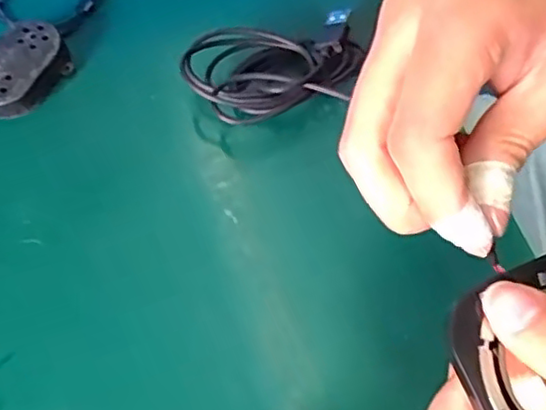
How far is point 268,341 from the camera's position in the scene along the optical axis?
28.8 cm

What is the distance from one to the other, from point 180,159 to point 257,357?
10.8 cm

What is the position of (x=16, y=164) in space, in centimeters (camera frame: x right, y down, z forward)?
(-12.7, -2.0, 32.8)

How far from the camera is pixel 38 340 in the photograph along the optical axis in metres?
0.283

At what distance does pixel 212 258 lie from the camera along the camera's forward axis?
11.86 inches

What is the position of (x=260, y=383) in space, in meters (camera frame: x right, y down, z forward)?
(-0.005, 0.077, 0.281)

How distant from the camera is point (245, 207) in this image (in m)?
0.311

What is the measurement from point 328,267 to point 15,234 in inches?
5.81

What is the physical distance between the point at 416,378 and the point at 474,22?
16.4 centimetres

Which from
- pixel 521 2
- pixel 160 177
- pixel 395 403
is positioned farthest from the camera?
pixel 160 177

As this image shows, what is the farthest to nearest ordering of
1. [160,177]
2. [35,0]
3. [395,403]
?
[35,0]
[160,177]
[395,403]

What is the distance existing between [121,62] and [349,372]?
20.8 cm

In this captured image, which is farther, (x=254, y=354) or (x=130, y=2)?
(x=130, y=2)

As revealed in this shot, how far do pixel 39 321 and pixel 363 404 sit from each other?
0.145 meters

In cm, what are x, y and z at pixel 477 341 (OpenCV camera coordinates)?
(5.6, 3.8, 17.9)

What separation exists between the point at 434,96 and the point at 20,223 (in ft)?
0.711

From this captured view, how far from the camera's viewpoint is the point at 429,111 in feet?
0.574

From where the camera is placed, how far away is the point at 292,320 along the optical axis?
0.960 feet

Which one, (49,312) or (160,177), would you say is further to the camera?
(160,177)

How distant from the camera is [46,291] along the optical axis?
0.293 m

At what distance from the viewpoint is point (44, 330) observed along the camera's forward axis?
0.285 meters

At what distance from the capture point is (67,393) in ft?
0.895

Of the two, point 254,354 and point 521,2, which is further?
point 254,354
